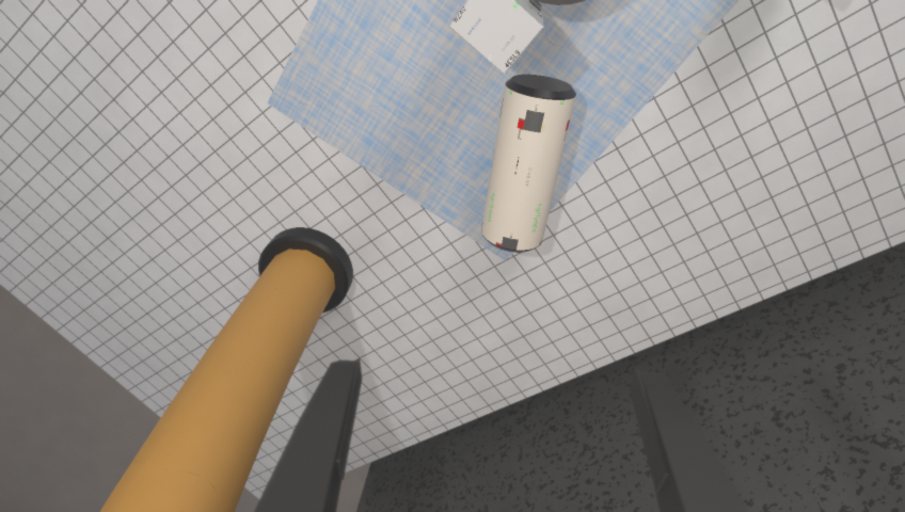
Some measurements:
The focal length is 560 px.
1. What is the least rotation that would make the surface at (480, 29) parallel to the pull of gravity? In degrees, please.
approx. 90 degrees
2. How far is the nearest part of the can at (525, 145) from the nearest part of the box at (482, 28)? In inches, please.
approx. 0.8 inches
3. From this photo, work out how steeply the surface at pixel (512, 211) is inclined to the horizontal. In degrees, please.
approx. 10 degrees
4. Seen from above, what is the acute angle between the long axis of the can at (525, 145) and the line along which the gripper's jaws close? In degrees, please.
approx. 85 degrees
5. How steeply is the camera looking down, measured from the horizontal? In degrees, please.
approx. 59 degrees
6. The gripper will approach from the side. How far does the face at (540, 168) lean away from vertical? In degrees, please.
approx. 67 degrees
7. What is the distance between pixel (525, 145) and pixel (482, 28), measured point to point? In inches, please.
approx. 4.3 inches
